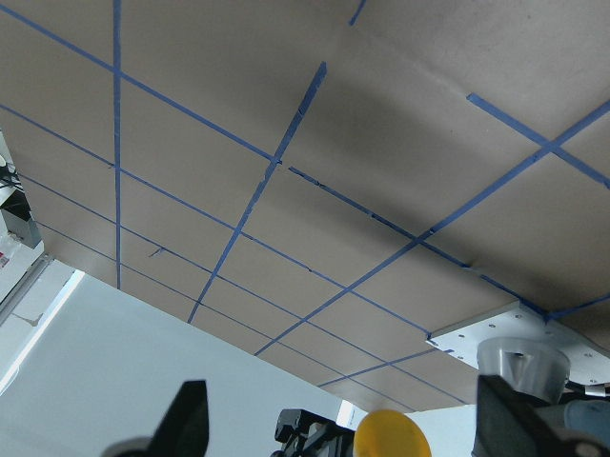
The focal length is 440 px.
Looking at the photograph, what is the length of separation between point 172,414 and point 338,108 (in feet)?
1.444

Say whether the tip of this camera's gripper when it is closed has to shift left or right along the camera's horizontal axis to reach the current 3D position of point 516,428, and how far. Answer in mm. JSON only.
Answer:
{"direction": "right", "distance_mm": 44}

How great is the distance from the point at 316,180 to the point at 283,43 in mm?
211

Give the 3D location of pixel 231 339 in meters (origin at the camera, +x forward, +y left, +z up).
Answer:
(1.396, 0.239, -0.349)

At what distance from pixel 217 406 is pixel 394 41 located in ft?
6.789

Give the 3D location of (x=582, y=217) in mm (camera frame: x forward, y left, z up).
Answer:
(516, -322, 13)

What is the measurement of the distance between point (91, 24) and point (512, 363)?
80.2cm

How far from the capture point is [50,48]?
1.963 ft

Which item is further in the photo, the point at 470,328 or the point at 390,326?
the point at 390,326

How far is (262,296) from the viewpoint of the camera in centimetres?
103.8

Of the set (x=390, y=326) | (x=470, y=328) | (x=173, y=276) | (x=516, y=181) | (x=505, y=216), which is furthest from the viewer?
(x=173, y=276)

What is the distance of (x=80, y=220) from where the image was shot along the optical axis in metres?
1.048

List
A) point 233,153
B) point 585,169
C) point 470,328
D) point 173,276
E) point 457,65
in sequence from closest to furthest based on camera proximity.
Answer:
point 457,65, point 585,169, point 233,153, point 470,328, point 173,276

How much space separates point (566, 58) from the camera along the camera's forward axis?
0.381m

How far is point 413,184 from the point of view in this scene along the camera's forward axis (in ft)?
1.867

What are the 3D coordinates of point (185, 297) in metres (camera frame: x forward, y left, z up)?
(1.232, 0.338, -0.192)

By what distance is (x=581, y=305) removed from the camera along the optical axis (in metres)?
0.648

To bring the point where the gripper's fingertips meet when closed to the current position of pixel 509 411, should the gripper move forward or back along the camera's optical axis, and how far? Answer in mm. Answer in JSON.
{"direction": "back", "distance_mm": 38}

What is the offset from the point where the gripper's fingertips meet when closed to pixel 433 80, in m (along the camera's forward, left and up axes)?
(0.282, -0.114, 0.206)

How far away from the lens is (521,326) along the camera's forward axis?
0.723m

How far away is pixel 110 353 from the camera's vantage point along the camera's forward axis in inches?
85.17

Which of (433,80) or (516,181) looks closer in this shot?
(433,80)

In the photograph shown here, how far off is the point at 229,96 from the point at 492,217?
36.8 cm

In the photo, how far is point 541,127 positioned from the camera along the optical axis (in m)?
0.442

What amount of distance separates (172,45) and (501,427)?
526 mm

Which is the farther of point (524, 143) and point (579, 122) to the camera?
point (524, 143)

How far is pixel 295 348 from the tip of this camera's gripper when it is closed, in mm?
1137
